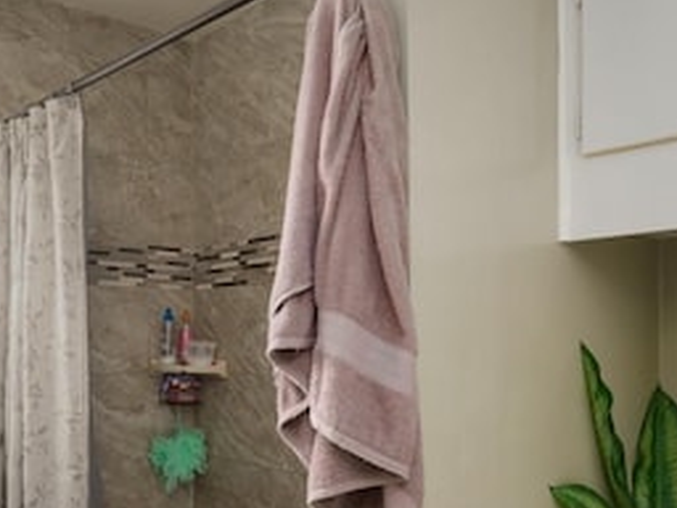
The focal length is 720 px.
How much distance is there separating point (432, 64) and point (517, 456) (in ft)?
2.10

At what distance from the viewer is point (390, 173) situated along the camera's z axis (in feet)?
3.37

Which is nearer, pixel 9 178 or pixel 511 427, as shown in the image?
pixel 511 427

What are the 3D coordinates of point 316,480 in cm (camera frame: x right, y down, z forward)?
(-3, 31, 96)

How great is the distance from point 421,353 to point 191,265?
167 cm

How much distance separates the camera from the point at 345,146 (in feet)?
3.33

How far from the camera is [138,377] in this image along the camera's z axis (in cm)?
241

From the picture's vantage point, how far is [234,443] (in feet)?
7.88

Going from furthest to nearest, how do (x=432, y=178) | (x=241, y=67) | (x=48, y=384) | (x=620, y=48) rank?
(x=241, y=67) > (x=48, y=384) > (x=620, y=48) > (x=432, y=178)

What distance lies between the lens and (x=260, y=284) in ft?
7.71

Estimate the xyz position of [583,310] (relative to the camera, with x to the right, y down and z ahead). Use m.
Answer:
(0.44, 0.12, 1.44)

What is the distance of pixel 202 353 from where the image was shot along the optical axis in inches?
97.4

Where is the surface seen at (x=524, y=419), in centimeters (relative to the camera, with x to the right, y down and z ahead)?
(30, 28, 126)

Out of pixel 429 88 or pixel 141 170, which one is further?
pixel 141 170

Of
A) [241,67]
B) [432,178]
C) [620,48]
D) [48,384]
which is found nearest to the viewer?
[432,178]

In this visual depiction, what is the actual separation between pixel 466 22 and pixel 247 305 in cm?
138

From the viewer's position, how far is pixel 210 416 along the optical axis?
2.50m

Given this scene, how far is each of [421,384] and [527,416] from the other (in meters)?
0.29

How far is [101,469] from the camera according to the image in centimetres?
223

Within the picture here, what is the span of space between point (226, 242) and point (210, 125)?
0.43 m

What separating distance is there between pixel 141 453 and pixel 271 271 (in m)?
0.79

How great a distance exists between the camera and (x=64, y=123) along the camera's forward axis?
190 cm

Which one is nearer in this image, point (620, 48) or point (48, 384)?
point (620, 48)
